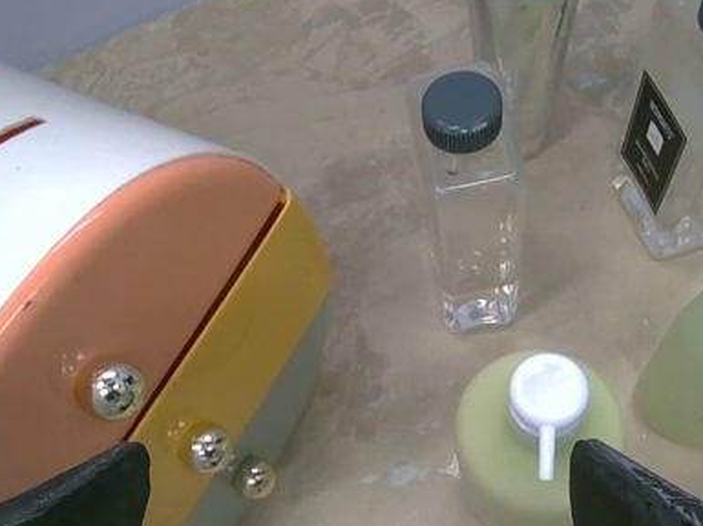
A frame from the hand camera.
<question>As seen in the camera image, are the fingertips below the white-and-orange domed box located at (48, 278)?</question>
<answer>yes</answer>
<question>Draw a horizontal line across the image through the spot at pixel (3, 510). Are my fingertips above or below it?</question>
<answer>above</answer>
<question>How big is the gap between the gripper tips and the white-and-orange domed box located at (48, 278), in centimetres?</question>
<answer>12.7</answer>
